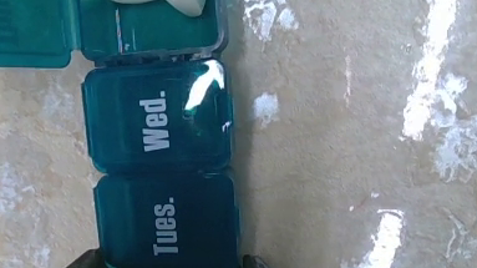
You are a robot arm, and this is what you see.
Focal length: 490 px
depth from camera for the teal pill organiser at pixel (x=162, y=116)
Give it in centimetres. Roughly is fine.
The teal pill organiser at pixel (x=162, y=116) sits about 13 cm away.

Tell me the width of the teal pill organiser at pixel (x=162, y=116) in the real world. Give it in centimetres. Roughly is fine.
3 cm

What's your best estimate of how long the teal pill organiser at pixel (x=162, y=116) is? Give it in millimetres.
It comes to about 40 mm.

